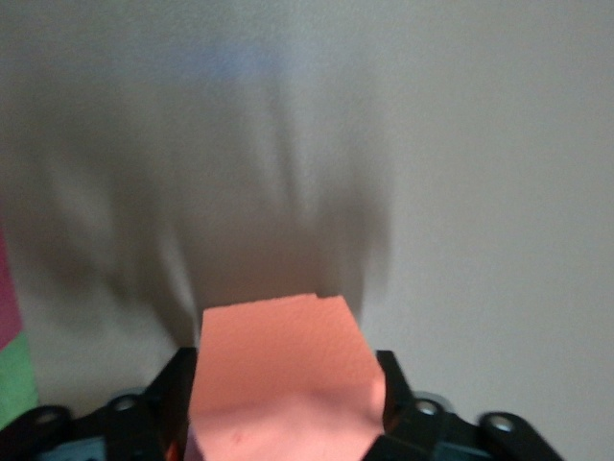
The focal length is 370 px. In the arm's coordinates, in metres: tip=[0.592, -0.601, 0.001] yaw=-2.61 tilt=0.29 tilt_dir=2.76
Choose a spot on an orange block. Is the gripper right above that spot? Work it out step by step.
Orange block: at (289, 388)
Going straight down, the gripper lands at: (284, 363)
Offset right in the picture ≈ -0.004 m
Offset up in the picture ≈ 0.033 m (measured parallel to the ground, though from here the point appears below the landing spot)
Picture right, in the arm's axes = (cos(yaw), sin(yaw)) = (cos(-2.61), sin(-2.61)) = (-0.862, -0.507)
Picture up, in the arm's axes = (-sin(yaw), cos(yaw)) = (0.507, -0.862)
Move = offset right × picture right + offset up × picture up = -0.004 × (-0.862, -0.507) + 0.033 × (0.507, -0.862) = (0.020, -0.026) m
New position = tip + move = (0.592, -0.601) + (0.020, -0.026) = (0.612, -0.627) m
Distance to move = √(0.020² + (-0.026)²) = 0.033 m
Lined up (within 0.02 m)? 0.033 ≥ 0.02, so no
